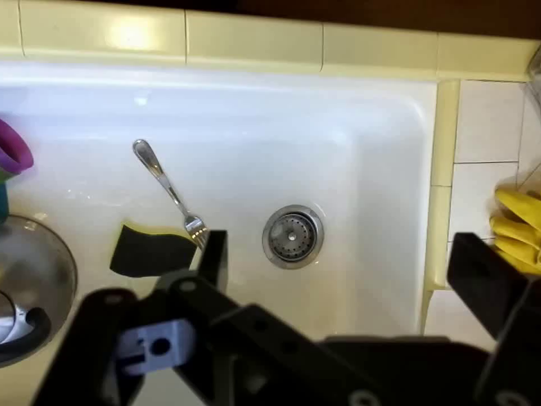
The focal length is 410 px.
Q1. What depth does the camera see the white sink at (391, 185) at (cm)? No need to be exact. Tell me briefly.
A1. The camera is 65 cm from the white sink at (391, 185).

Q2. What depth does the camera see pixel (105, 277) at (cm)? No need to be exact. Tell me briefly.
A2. The camera is 62 cm from pixel (105, 277).

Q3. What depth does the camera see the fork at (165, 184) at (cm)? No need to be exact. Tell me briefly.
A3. The camera is 62 cm from the fork at (165, 184).

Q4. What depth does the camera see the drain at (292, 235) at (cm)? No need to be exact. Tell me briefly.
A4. The camera is 71 cm from the drain at (292, 235).

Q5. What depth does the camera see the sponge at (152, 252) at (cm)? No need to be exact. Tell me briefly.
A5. The camera is 64 cm from the sponge at (152, 252).

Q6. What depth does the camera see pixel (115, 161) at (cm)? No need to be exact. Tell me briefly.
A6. The camera is 60 cm from pixel (115, 161).

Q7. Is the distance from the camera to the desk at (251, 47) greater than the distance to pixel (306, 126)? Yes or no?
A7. No.

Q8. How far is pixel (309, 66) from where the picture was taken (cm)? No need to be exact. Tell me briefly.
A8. Pixel (309, 66) sits about 48 cm away.

